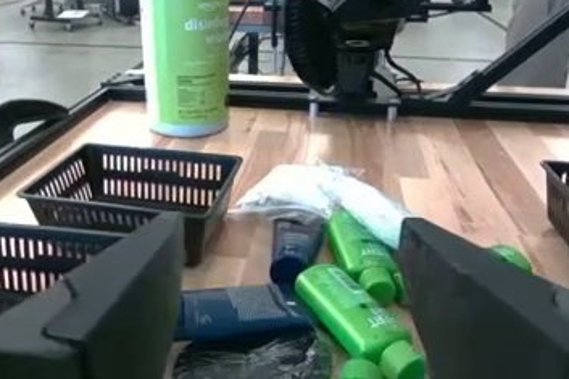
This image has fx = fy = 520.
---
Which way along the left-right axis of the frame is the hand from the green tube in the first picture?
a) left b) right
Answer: a)
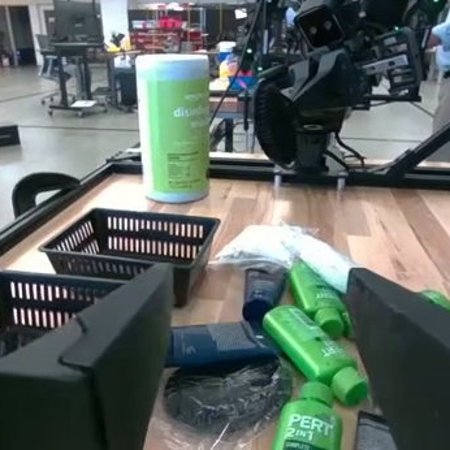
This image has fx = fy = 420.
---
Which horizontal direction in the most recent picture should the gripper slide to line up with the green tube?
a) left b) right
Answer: b)
